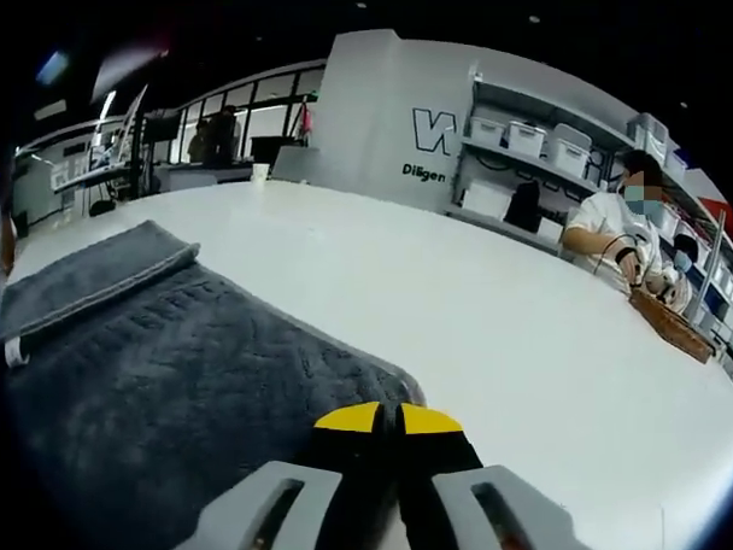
Query: Relative to the camera, is pixel (321, 91) nearer than pixel (262, 124)?
Result: yes
Query: Between pixel (321, 91) and pixel (345, 181), how far is it?
Result: approx. 1.19 metres
Query: Which sits further from the lens, pixel (534, 165) or pixel (345, 181)?
Result: pixel (345, 181)
